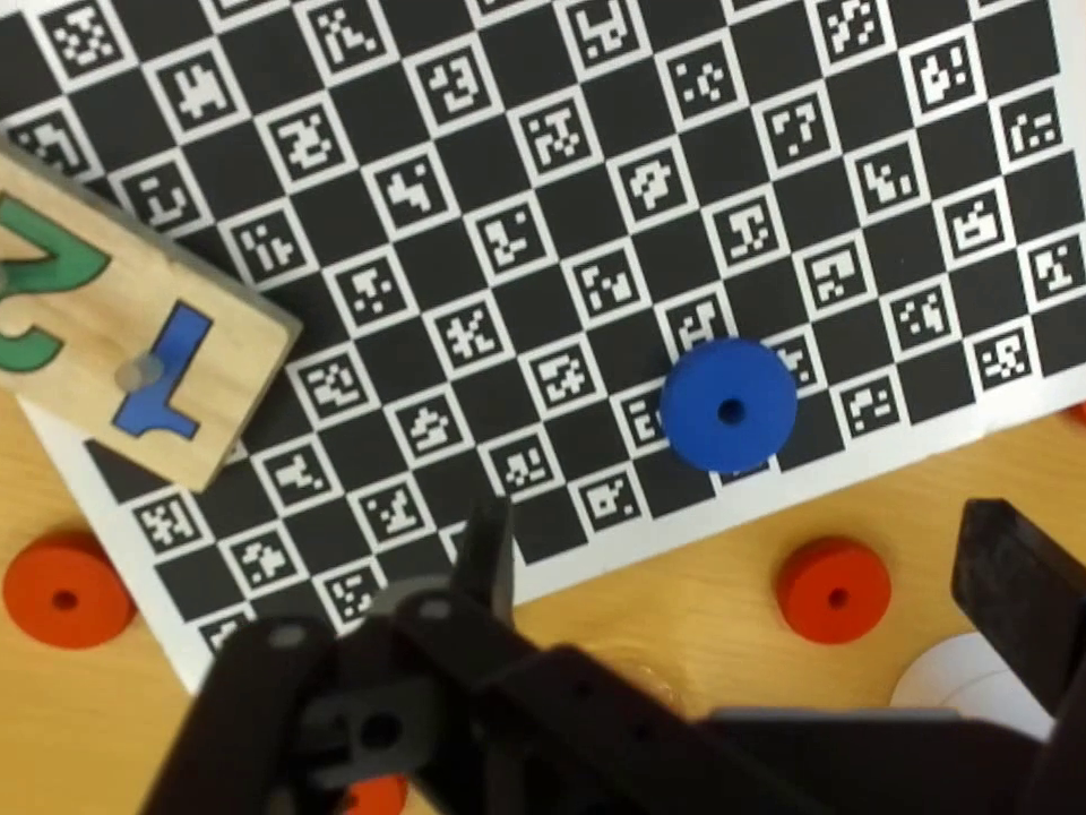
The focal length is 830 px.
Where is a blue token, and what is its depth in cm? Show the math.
Location: (731, 400)
Endpoints: (660, 406), (796, 406)
Apparent span = 796 - 660 = 136 px
Actual span ≈ 3.8 cm
Distance from the camera = focal length · actual span / apparent span = 830 · 3.8 / 136 = 23.2 cm
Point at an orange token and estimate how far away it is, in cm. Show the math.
Location: (67, 601)
Endpoints: (31, 544), (95, 645)
Apparent span = √((95 - 31)² + (645 - 544)²) = 120 px
Actual span ≈ 3.6 cm
Distance from the camera = focal length · actual span / apparent span = 830 · 3.6 / 120 = 24.9 cm
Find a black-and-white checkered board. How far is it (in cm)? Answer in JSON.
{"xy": [540, 190], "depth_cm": 21.7}
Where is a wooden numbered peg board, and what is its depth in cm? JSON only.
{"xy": [112, 298], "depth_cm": 20.5}
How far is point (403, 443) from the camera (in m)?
0.234
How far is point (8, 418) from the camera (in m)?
0.238
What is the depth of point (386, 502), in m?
0.239
